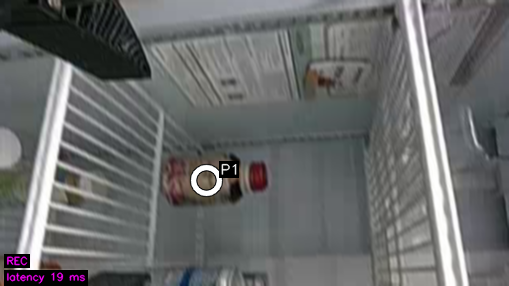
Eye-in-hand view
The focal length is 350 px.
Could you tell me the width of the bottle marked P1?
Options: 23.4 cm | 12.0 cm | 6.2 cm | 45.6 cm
6.2 cm
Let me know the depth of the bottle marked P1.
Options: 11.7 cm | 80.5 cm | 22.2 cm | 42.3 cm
42.3 cm
